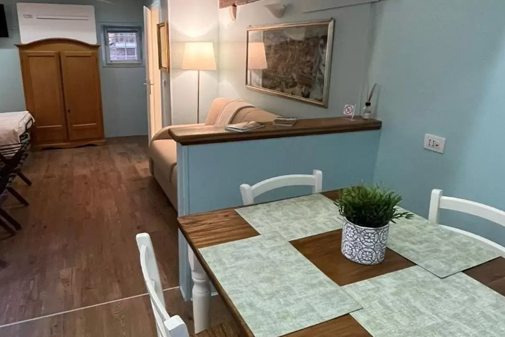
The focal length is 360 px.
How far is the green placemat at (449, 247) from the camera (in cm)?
129.6
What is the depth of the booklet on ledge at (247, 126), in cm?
223.2
